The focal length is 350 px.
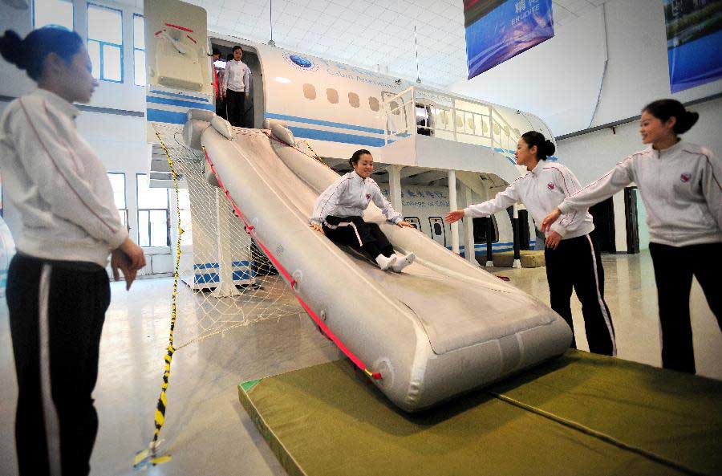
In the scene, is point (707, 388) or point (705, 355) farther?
point (705, 355)

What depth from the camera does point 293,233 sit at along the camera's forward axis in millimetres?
2289

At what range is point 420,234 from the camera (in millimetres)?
2811

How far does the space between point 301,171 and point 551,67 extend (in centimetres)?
247

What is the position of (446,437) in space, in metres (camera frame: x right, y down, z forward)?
(0.32, 0.76, 1.32)

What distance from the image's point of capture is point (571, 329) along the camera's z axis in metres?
1.96

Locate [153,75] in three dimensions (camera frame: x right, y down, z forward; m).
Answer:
(-0.55, -0.43, 0.92)

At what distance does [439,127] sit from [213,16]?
18.5 feet

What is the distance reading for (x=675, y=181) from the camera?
133 cm

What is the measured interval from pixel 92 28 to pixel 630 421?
198cm

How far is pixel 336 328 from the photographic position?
70.1 inches

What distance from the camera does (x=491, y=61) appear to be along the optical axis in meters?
3.38

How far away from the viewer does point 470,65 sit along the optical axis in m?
3.55

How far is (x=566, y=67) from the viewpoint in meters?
2.60

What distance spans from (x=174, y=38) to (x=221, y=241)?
14.0 feet

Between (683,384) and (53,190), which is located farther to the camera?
(683,384)

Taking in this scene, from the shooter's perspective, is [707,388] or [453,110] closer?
[707,388]

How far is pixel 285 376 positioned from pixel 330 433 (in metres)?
0.65

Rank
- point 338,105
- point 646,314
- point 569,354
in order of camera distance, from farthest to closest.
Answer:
1. point 338,105
2. point 646,314
3. point 569,354

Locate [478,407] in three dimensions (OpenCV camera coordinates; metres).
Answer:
(0.52, 0.74, 1.53)

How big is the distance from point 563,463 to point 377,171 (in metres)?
5.85

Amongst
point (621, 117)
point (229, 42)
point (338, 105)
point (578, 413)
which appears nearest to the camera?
point (578, 413)

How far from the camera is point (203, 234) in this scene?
5270 millimetres
